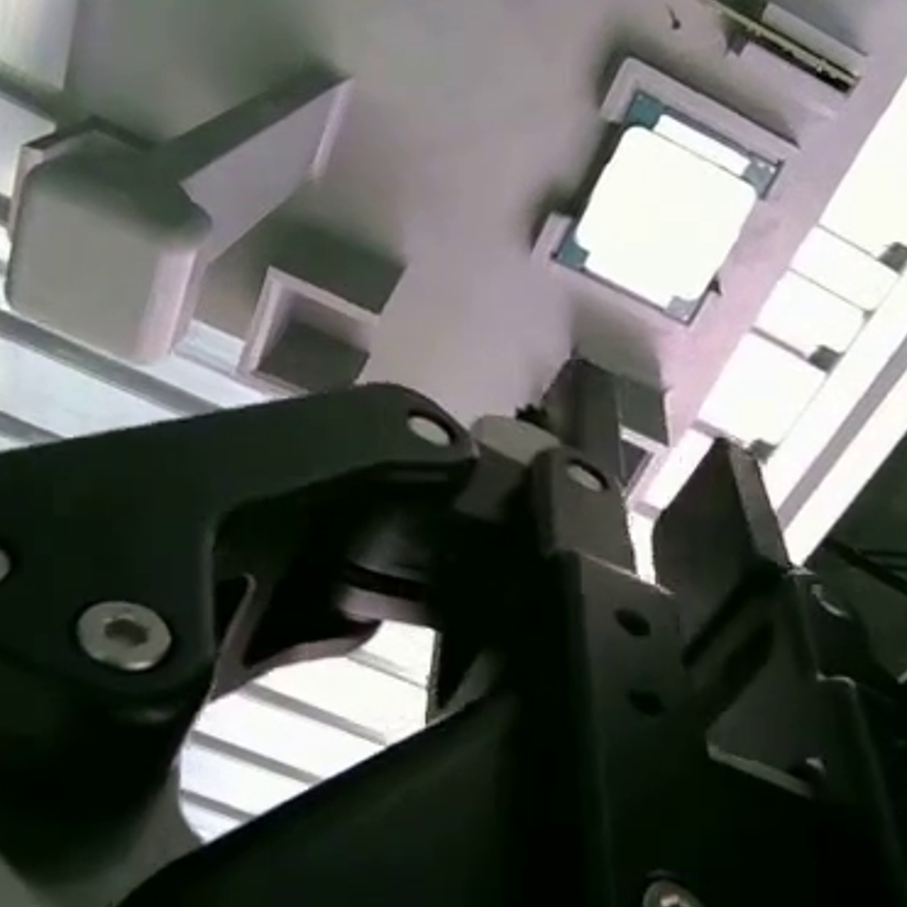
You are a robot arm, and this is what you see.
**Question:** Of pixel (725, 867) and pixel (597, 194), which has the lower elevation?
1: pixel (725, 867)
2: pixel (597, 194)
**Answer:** 2

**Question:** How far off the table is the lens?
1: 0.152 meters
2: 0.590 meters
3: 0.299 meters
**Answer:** 3

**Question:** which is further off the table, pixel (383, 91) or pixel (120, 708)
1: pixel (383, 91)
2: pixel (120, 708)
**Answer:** 2

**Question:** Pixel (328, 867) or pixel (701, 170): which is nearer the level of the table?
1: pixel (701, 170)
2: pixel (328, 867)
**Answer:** 1

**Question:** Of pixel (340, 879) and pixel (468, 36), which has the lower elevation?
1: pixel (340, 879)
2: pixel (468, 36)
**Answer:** 2

